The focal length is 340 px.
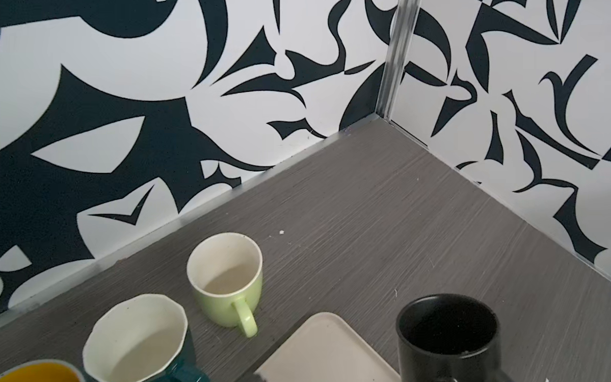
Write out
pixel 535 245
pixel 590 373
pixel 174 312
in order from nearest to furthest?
1. pixel 174 312
2. pixel 590 373
3. pixel 535 245

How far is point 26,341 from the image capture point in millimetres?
472

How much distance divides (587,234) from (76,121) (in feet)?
2.844

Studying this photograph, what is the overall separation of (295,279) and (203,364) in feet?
0.513

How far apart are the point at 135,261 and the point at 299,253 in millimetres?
233

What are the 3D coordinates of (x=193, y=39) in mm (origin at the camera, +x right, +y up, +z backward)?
(-138, 184, -486)

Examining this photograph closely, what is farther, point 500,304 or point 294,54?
point 294,54

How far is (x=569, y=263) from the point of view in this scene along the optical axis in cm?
57.0

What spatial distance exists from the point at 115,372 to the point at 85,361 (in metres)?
0.035

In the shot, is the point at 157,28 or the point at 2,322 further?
the point at 2,322

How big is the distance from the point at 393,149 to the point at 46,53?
0.581 meters

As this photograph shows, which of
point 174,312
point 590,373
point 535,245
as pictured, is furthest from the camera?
point 535,245

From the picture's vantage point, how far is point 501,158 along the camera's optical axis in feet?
2.269

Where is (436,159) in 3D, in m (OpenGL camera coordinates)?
(0.307, 0.068, -0.748)

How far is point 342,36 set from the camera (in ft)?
2.169

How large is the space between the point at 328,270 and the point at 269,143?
268 millimetres

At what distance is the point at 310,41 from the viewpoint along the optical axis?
2.023 feet

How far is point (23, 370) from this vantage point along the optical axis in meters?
0.340

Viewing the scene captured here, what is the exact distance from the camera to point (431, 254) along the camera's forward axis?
57.4cm

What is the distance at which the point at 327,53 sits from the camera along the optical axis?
66.3 centimetres

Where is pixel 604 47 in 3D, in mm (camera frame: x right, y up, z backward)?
(484, 219, -475)

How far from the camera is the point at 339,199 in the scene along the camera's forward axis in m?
0.650

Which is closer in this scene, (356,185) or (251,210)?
(251,210)
